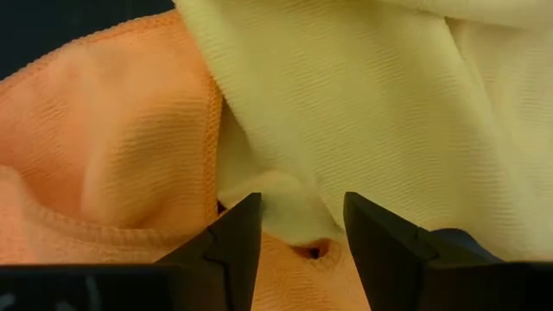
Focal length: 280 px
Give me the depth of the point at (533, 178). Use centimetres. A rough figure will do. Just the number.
12
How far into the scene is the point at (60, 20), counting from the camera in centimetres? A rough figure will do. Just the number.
12
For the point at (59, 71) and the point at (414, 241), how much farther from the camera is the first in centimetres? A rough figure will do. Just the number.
5
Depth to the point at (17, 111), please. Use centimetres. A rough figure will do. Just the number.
11
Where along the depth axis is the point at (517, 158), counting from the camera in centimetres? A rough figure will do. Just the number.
11
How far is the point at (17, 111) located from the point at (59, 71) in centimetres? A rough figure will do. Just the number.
2
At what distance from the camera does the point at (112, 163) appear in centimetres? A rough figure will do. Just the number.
10
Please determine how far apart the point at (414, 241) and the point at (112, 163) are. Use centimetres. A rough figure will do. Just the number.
10
